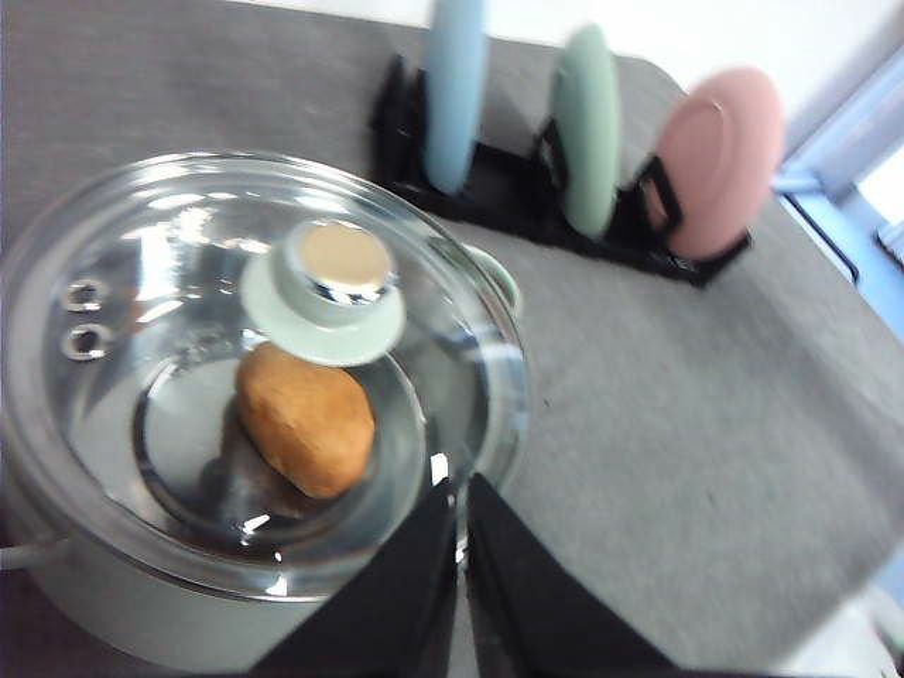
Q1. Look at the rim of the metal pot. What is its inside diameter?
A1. 8.9in

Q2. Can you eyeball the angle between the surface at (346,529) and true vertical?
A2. 80°

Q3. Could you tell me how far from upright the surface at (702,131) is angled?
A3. 11°

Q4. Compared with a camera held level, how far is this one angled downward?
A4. 46°

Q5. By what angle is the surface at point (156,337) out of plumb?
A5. 31°

